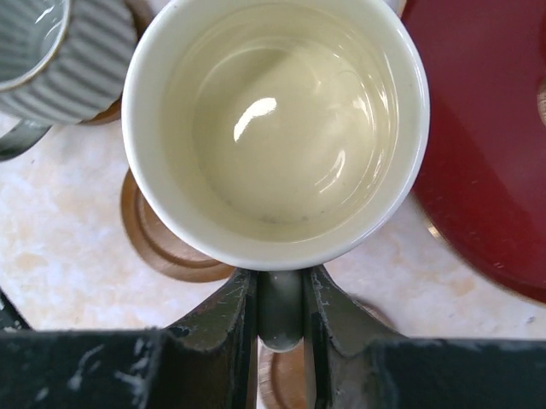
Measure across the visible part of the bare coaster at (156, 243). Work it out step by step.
Actual size ≈ 8.5 cm
Edges: (119, 200), (206, 281)
Apparent size = √((206 - 119)² + (281 - 200)²) = 119 px
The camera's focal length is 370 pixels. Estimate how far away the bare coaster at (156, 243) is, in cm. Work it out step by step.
Depth = focal length · actual size / apparent size = 370 · 8.5 / 119 = 26.4 cm
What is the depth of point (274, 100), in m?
0.132
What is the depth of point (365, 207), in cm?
11.5
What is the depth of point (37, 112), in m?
0.206
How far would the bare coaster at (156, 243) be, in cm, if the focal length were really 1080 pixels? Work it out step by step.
Depth = focal length · actual size / apparent size = 1080 · 8.5 / 119 = 77.1 cm
